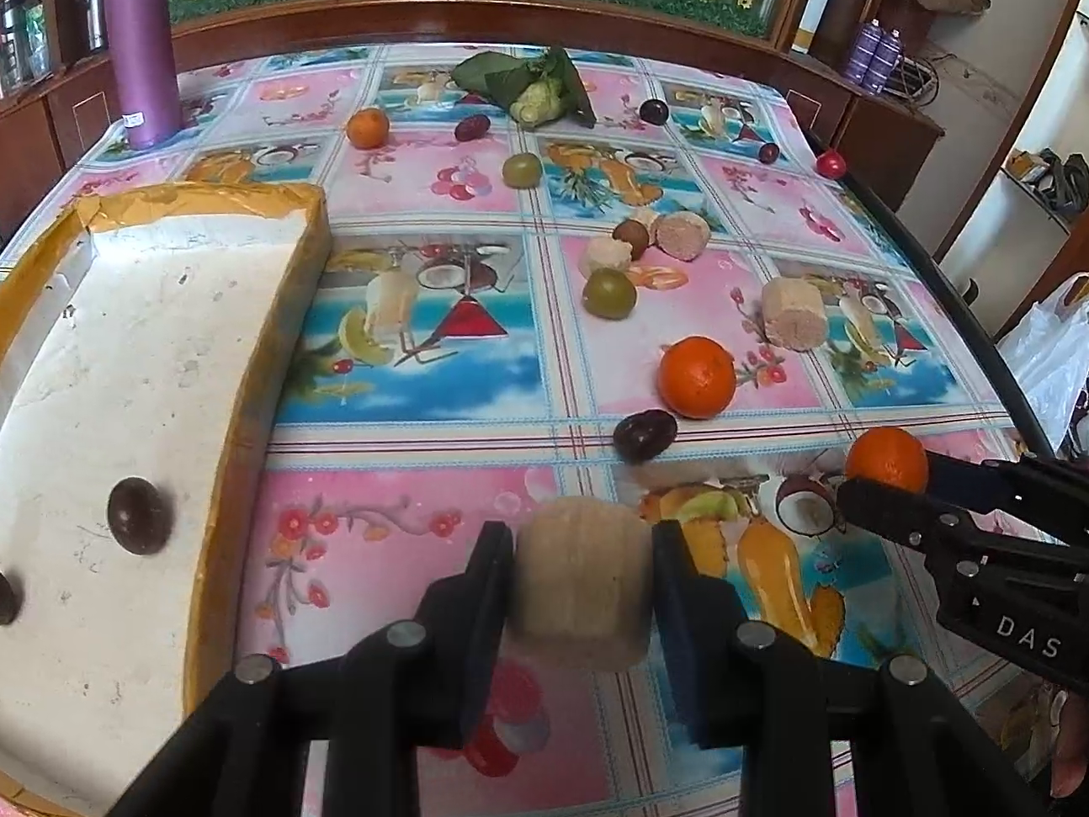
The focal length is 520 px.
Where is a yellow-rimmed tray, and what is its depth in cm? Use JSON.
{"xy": [134, 344], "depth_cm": 18.8}
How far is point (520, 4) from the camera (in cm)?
93.1
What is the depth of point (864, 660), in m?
0.165
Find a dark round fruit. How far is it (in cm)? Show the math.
Location: (644, 435)
Opposite edges: (616, 449), (675, 419)
Apparent size = √((675 - 616)² + (449 - 419)²) = 66 px
True size ≈ 2.7 cm
Depth = focal length · true size / apparent size = 520 · 2.7 / 66 = 21.3 cm
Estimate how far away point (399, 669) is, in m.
0.068
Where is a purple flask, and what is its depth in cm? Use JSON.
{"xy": [868, 37], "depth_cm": 98.9}
